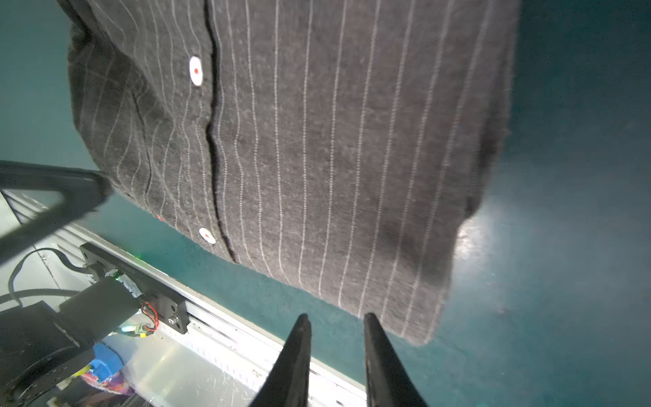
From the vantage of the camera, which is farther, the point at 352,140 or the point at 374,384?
the point at 352,140

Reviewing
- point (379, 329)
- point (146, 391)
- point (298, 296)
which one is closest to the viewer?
point (379, 329)

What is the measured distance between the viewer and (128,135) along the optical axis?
15.1 centimetres

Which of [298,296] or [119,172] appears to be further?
[298,296]

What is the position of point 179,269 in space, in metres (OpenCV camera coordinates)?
(-0.187, 0.084, 0.284)

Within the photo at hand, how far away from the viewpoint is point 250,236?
140mm

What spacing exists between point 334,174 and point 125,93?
14.5 cm

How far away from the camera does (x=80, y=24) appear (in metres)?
0.139

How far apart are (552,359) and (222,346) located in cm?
35.2

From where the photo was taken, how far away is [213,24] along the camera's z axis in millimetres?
97

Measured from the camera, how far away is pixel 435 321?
0.379 ft

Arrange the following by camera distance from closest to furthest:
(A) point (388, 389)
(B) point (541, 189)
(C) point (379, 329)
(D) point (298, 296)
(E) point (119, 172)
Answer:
1. (A) point (388, 389)
2. (C) point (379, 329)
3. (B) point (541, 189)
4. (E) point (119, 172)
5. (D) point (298, 296)

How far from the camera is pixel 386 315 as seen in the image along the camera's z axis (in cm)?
12.3

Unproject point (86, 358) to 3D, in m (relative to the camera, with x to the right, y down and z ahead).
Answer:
(-0.286, 0.178, 0.269)

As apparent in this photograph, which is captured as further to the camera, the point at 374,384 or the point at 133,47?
the point at 133,47

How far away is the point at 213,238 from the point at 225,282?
0.122 m

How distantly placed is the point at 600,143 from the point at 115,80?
25.7 centimetres

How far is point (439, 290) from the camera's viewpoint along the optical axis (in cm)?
10.9

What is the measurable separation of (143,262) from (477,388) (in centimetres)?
40.0

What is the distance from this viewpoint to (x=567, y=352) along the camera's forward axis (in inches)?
5.29

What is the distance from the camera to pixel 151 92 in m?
0.134

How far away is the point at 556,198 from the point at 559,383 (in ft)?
0.399

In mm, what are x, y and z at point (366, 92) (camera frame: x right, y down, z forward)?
(14, -37, 86)
